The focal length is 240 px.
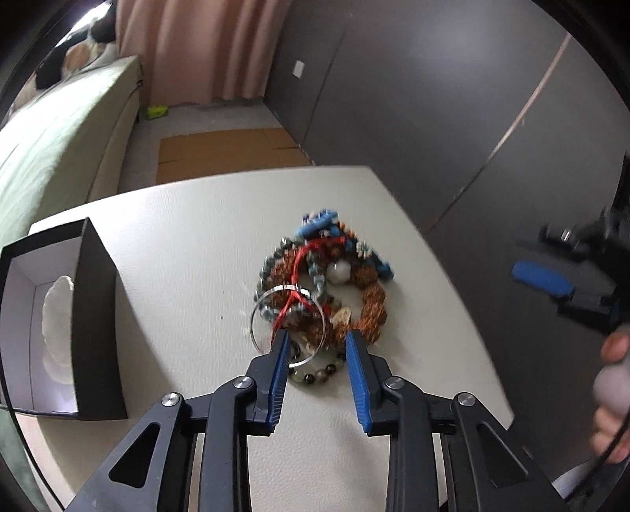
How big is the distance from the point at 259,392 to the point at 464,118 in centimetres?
64.6

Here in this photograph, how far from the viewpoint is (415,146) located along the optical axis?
560 millimetres

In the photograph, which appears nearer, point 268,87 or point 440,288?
point 440,288

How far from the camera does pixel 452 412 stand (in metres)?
0.06

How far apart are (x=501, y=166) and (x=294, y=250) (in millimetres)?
514

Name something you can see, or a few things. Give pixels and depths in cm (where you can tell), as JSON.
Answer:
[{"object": "thin silver bangle", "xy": [288, 321]}, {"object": "white table", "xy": [189, 236], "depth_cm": 17.8}, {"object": "open black box", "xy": [97, 327]}, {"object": "green bed", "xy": [47, 149]}]

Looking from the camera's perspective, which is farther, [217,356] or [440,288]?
[440,288]

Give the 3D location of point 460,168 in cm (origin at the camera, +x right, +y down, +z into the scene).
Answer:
(34.7, -25.3, 47.0)

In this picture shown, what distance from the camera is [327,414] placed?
14.0 centimetres

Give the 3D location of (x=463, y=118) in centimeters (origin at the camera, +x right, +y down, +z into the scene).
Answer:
(34.9, -36.9, 40.9)

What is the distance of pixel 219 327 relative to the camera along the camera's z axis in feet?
0.49

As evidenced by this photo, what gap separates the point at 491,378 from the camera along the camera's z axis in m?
0.18

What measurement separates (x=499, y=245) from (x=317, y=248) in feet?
1.62

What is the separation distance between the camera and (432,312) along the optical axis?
0.21 meters

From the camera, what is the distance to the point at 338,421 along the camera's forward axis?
0.456 feet

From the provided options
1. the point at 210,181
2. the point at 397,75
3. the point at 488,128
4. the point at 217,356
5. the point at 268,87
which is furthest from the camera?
the point at 268,87

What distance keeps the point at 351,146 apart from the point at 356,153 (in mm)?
38

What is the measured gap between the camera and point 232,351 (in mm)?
146
